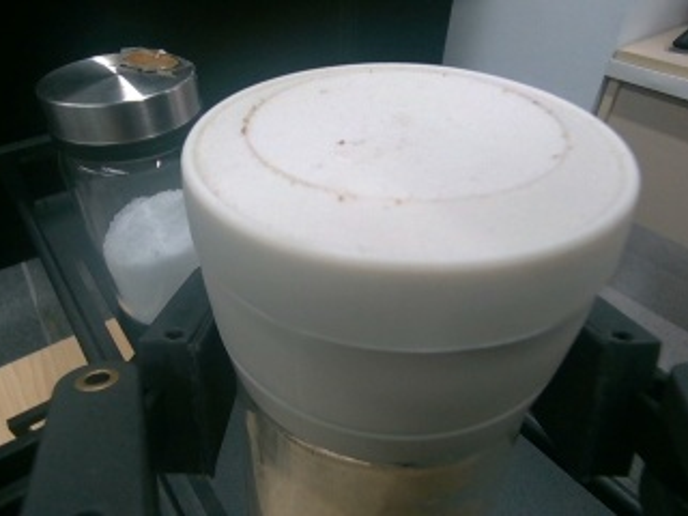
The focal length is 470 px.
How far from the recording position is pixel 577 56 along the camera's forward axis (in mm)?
1228

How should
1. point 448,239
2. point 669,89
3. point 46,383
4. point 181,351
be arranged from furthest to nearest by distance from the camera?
point 669,89 > point 46,383 > point 181,351 > point 448,239

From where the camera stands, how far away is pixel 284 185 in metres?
0.06

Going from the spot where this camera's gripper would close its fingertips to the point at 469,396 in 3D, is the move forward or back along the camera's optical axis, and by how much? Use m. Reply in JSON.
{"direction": "back", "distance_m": 0.051}

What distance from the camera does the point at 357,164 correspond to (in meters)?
0.06

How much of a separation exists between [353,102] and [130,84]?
0.16m

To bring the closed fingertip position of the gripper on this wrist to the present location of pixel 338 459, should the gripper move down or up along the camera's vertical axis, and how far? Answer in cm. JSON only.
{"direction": "down", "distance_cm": 2.4}

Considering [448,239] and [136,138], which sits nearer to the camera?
[448,239]

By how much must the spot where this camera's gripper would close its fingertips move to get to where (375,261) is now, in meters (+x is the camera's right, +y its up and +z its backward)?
(-0.003, 0.006, 0.063)

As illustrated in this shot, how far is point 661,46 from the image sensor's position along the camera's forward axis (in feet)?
3.84

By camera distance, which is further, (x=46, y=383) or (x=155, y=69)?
(x=46, y=383)

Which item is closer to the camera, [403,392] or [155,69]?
[403,392]

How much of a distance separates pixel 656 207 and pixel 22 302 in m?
1.94

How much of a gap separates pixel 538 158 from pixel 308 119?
1.32 inches

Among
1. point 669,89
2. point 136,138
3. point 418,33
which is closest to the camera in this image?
point 136,138

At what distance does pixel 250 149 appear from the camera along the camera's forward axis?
0.06 m

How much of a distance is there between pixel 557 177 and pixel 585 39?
1.38 m

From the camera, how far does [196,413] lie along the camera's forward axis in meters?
0.07

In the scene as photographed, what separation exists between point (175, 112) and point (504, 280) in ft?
0.63

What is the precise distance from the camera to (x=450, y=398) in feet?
0.20

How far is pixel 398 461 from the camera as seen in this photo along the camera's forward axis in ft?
0.23

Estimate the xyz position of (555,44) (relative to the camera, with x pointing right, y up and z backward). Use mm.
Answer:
(566, 573, -1257)

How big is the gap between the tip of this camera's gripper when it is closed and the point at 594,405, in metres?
0.05

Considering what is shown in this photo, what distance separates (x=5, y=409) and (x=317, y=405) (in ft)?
1.84

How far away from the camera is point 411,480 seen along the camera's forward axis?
2.84 inches

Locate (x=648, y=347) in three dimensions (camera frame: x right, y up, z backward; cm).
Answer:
(4.8, -1.4, -7.5)

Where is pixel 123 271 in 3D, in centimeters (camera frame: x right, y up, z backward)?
(-9.9, -0.6, -20.6)
